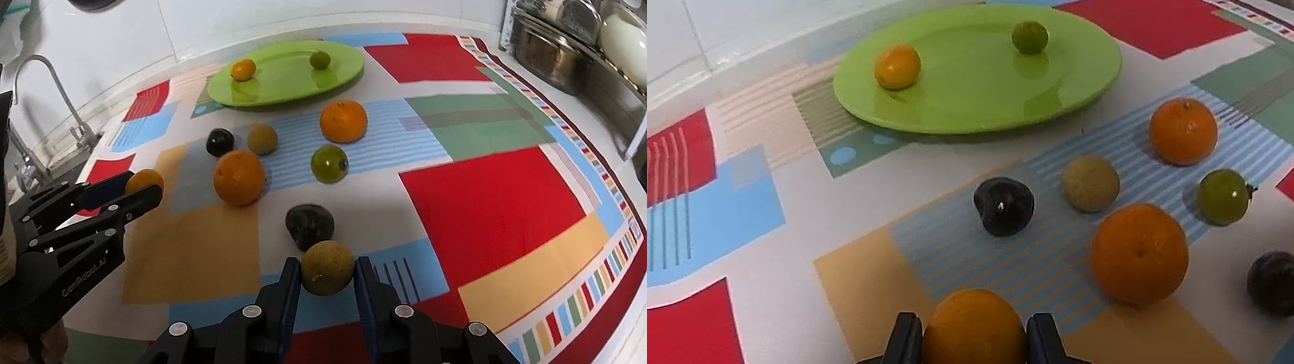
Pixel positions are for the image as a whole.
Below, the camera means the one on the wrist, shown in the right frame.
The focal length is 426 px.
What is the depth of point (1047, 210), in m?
0.213
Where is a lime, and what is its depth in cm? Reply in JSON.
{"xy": [1029, 36], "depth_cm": 31.7}
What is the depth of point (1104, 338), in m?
0.161
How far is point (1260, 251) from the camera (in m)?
0.179
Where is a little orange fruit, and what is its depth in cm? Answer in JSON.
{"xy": [897, 67], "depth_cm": 28.9}
